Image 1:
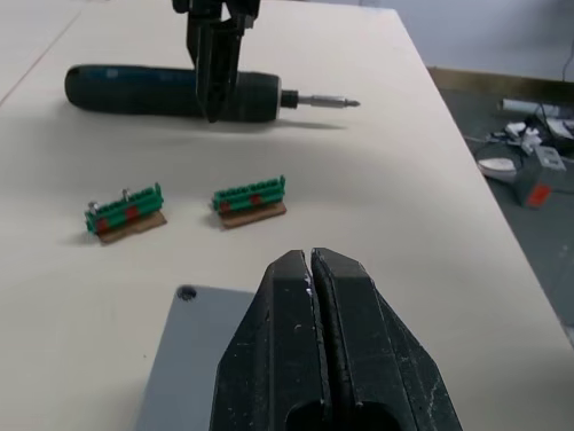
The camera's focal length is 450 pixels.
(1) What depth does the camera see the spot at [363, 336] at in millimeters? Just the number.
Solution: 64
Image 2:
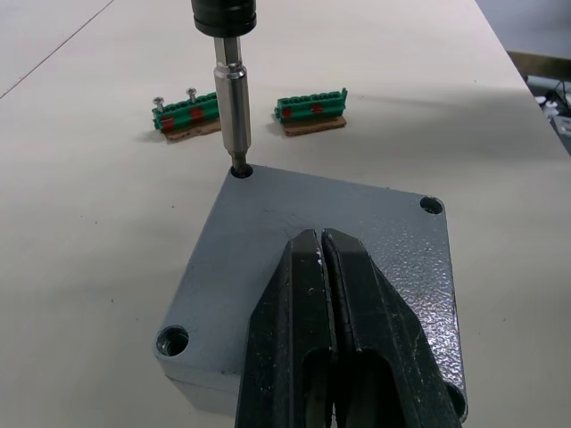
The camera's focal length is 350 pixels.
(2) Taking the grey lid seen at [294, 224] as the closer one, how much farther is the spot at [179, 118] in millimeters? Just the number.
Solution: 86
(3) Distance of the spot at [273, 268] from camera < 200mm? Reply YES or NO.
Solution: YES
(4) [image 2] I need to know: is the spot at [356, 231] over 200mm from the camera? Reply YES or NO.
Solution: NO
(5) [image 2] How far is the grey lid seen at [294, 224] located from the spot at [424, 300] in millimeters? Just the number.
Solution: 42
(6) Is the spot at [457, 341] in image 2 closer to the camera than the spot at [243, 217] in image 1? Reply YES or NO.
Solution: YES
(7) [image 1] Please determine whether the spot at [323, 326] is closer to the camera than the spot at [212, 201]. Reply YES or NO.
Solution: YES
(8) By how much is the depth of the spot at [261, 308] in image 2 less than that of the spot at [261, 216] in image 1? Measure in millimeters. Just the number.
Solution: 189
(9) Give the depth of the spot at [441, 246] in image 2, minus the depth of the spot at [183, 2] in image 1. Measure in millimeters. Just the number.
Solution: -131
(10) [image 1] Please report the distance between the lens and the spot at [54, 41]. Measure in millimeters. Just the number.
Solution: 420
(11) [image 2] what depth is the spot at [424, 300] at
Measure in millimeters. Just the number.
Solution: 93
